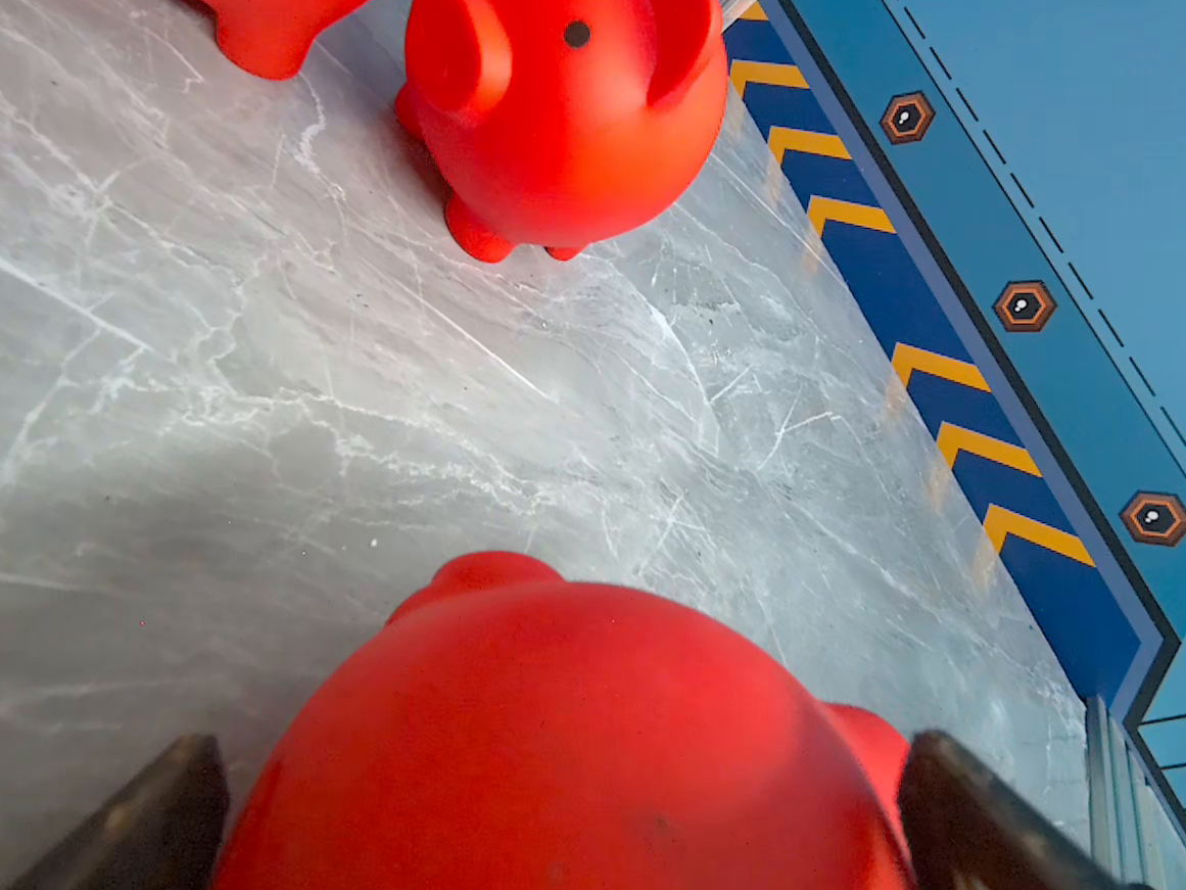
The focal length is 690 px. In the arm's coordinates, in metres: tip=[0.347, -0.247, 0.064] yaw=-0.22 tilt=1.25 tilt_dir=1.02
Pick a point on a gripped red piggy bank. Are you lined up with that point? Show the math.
Gripped red piggy bank: at (564, 35)
Where the gripper would land if lowered vertically: (567, 773)
Gap right in the picture: about -0.010 m
Gap up in the picture: about 0.162 m
Picture right, in the arm's axes = (cos(yaw), sin(yaw)) = (cos(-0.22), sin(-0.22)) = (0.976, -0.218)
Picture up, in the arm's axes = (-sin(yaw), cos(yaw)) = (0.218, 0.976)
Move = gap right * picture right + gap up * picture up = -0.010 * (0.976, -0.218) + 0.162 * (0.218, 0.976) = (0.026, 0.160) m
New position = tip + move = (0.347, -0.247) + (0.026, 0.160) = (0.373, -0.087) m
Length of the move = sqrt(0.026^2 + 0.160^2) = 0.162 m
Lined up (within 0.02 m)? 0.162 >= 0.02, so no
